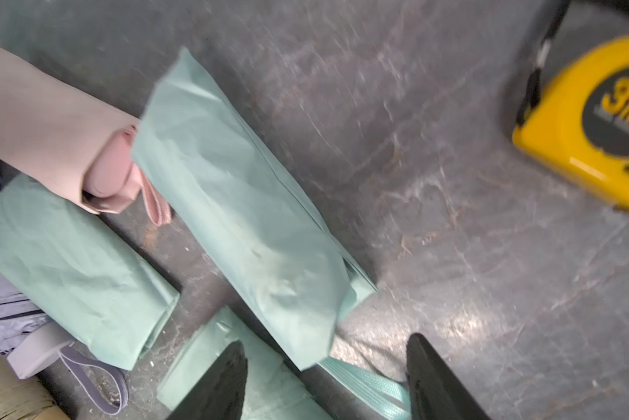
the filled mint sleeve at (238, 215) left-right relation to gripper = left
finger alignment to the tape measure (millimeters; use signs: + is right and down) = (+123, -71)
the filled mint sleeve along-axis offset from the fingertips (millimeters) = 59
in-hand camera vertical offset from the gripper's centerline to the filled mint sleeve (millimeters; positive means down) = -27
